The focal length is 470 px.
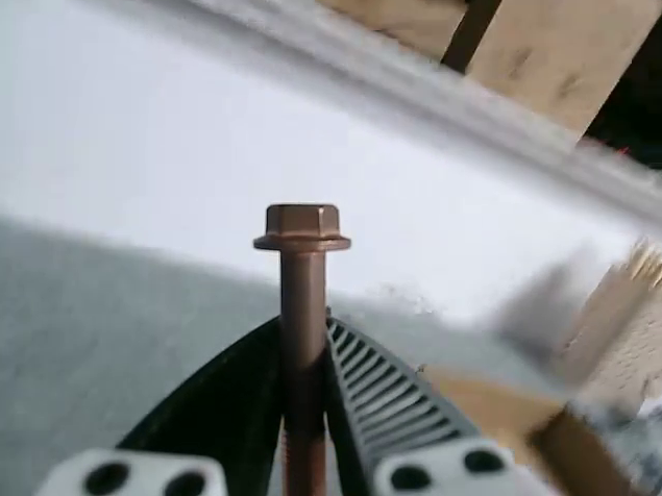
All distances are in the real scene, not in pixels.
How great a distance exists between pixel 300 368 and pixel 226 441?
2.4cm

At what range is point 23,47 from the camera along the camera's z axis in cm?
35.4

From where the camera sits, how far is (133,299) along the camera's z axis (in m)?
0.377

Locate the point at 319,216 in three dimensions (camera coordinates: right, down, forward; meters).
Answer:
(-0.002, -0.007, 0.100)

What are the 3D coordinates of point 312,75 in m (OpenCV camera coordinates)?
(-0.017, -0.154, 0.421)

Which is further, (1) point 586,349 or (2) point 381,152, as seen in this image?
(1) point 586,349

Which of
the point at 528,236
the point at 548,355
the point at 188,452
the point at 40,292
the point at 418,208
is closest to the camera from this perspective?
the point at 188,452

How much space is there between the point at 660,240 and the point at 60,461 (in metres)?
0.708

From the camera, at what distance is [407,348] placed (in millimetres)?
488

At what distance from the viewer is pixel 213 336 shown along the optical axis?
14.70 inches

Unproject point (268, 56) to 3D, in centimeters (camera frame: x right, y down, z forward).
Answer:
(-5.4, -16.4, 40.5)

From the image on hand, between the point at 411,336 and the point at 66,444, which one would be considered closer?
the point at 66,444

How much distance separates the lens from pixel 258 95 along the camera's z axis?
0.415 m

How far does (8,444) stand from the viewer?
226mm

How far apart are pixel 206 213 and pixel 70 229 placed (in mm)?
118

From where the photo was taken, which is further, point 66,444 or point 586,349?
point 586,349

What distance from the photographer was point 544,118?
0.488 meters

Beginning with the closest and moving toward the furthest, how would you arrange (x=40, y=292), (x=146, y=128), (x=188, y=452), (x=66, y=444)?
(x=188, y=452), (x=66, y=444), (x=40, y=292), (x=146, y=128)

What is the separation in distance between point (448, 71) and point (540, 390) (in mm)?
364

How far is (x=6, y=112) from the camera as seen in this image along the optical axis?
1.208 ft

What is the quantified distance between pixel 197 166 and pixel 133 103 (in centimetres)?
7.1

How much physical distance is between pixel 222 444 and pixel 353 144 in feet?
1.320

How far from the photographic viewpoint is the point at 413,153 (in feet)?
1.577
